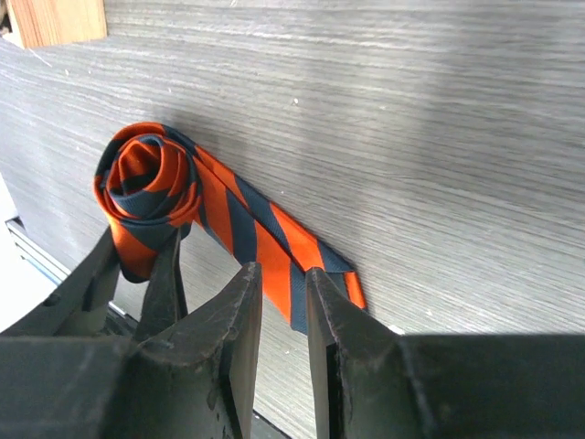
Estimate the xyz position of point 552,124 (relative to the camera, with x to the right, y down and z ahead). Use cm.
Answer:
(8.5, -3.1, 12.9)

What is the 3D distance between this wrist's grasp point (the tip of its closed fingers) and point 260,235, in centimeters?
8.3

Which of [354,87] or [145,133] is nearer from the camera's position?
[354,87]

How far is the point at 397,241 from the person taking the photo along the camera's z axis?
0.188 m

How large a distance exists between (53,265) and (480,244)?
2.036ft

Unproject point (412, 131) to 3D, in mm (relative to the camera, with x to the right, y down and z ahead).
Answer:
(48, -35, 159)

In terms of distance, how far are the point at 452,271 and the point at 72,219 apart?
1.397ft

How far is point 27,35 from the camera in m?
0.219

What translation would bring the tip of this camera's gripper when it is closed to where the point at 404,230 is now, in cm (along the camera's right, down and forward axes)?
(5.5, -1.5, 3.3)

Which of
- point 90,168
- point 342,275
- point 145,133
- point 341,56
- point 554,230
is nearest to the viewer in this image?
point 554,230

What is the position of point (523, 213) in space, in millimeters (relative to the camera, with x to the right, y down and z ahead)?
(86, -2, 147)

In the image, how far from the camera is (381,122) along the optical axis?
6.52 inches

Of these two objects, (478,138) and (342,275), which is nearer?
(478,138)

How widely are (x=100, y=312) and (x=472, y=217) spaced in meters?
0.205

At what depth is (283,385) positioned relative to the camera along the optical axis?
320mm

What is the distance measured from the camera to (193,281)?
33.6 centimetres

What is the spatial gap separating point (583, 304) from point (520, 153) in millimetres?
63

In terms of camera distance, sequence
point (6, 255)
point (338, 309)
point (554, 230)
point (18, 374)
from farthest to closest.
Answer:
point (6, 255) → point (554, 230) → point (338, 309) → point (18, 374)

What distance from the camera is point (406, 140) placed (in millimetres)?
162

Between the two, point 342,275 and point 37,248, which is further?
point 37,248

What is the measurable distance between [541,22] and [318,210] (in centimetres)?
12.3

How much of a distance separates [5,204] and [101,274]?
0.557 meters

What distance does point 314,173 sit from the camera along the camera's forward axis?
200 mm

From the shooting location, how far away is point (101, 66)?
27.7 centimetres

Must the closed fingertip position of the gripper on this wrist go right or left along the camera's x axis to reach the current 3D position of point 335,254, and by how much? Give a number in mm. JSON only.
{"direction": "right", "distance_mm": 27}

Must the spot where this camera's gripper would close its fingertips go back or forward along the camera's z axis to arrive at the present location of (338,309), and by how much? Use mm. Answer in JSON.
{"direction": "back", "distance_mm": 54}

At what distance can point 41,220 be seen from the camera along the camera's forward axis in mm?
531
